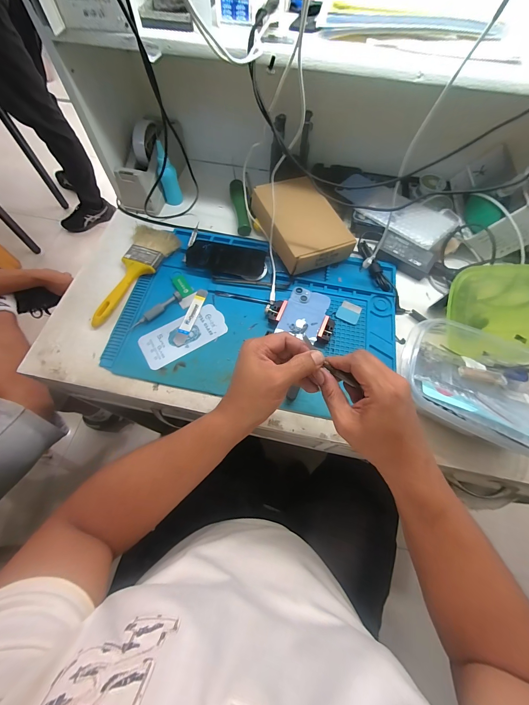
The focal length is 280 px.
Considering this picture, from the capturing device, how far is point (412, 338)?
0.409 metres

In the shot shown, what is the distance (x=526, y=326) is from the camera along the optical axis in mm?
495

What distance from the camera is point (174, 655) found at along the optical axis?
199 mm

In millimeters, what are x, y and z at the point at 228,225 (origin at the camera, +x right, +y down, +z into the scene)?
(-77, -276, 587)

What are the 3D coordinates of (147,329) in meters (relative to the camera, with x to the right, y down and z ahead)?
(-0.204, -0.041, 0.475)

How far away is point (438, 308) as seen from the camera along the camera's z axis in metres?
0.507

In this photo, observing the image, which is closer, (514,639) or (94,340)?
(514,639)

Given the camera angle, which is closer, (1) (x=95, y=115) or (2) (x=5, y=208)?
(1) (x=95, y=115)

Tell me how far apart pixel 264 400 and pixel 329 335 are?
0.207 meters

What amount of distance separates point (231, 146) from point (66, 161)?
1165 millimetres

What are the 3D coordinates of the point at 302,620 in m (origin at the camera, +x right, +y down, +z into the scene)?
(0.037, 0.260, 0.280)

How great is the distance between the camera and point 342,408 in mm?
307

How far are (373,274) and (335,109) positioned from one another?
349 mm

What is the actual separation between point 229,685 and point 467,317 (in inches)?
21.04

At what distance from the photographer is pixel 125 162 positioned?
558mm

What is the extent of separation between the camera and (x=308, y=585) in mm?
330

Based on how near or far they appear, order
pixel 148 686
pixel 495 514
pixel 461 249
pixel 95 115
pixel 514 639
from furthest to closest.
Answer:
pixel 495 514 → pixel 461 249 → pixel 95 115 → pixel 514 639 → pixel 148 686

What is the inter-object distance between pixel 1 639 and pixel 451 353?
0.562 metres

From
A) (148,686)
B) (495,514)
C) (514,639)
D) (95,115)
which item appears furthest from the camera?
(495,514)

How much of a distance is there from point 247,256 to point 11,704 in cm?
53.1

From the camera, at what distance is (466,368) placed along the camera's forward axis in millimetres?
395

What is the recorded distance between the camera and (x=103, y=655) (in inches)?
7.48

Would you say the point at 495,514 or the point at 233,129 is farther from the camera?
the point at 495,514
